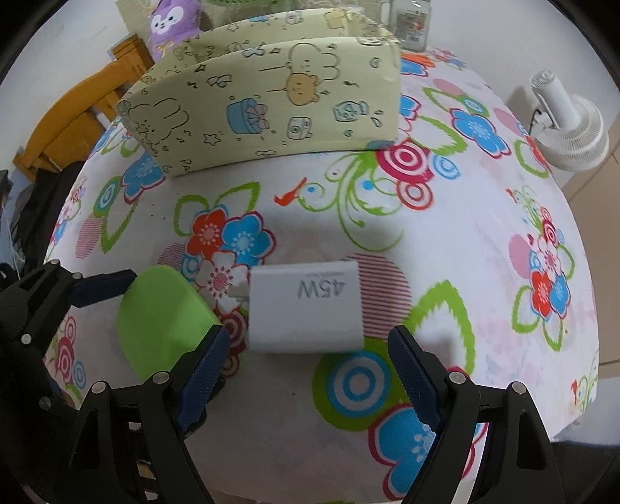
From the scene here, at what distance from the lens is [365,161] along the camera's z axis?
0.573 ft

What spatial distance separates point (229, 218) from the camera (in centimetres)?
16.5

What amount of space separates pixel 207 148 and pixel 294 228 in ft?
0.318

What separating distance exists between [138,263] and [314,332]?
0.508 feet

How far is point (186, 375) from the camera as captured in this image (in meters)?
0.073

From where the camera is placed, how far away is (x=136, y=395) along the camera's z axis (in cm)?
6.2

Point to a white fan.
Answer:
(569,124)

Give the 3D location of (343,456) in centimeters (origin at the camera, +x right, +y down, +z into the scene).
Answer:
(2.1, 11.2, 10.6)

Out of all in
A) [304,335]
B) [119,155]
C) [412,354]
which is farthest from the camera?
[119,155]

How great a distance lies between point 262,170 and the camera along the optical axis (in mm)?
179

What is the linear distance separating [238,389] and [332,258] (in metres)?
0.100

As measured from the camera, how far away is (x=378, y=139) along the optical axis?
0.158m

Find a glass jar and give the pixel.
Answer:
(410, 23)

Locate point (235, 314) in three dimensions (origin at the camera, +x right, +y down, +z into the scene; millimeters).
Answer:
(-45, 31, 141)

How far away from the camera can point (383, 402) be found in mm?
116

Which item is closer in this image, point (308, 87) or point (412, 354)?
point (412, 354)

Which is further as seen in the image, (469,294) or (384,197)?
(384,197)

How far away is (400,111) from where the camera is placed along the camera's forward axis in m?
0.198

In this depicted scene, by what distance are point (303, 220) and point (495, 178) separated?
18.6cm

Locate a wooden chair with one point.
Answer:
[78,112]

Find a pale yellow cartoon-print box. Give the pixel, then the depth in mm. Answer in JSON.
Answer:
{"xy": [267, 104], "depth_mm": 128}
